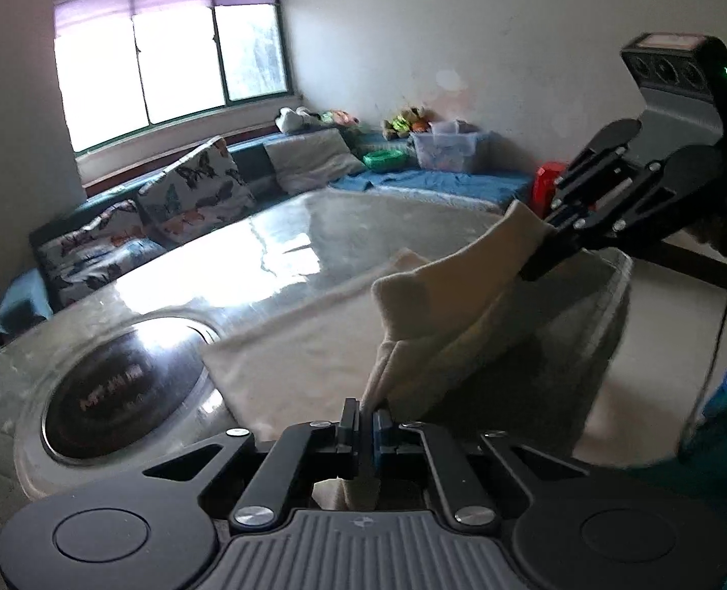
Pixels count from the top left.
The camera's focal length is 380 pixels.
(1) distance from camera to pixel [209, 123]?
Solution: ~263.9cm
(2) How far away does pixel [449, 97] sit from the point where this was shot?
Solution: ~220.5cm
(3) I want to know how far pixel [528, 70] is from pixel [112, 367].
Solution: ~231.9cm
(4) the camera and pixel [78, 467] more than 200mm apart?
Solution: Yes
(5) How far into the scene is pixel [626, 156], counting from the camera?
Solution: ~19.5cm
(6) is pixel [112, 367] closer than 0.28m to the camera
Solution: No
